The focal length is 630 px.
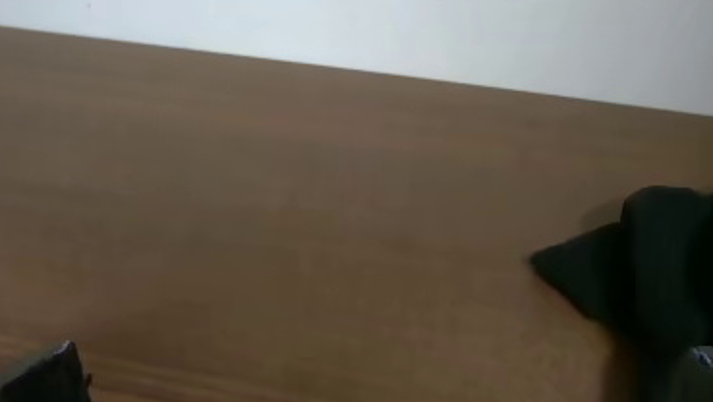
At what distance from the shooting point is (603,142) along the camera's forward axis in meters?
0.534

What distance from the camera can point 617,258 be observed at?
377mm

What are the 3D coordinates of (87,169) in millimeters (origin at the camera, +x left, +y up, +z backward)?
(186, 23, -441)

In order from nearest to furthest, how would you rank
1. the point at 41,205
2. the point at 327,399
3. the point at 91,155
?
the point at 327,399 → the point at 41,205 → the point at 91,155

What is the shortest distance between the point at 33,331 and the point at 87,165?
15.6 centimetres

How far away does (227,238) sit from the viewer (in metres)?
0.392

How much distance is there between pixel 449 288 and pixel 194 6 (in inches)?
15.56

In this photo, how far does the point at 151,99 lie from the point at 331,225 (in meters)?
0.226

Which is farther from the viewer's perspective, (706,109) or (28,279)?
(706,109)

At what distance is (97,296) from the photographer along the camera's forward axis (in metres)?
0.343

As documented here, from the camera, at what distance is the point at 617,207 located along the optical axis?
450mm

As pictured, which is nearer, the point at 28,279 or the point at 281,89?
the point at 28,279

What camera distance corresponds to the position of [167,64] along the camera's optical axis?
1.947ft

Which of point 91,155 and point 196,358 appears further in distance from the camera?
point 91,155

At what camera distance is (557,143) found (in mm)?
524

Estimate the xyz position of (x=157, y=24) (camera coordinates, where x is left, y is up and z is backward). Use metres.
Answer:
(0.197, 0.176, -0.615)

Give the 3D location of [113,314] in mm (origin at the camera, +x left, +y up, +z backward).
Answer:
(125, -58, -334)

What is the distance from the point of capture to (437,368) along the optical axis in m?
0.319

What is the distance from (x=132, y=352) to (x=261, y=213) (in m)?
0.129

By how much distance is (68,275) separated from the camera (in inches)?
13.98

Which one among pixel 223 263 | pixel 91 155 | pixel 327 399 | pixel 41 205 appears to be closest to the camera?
pixel 327 399

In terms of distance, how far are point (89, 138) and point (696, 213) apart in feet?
1.402

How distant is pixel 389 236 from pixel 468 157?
0.128m
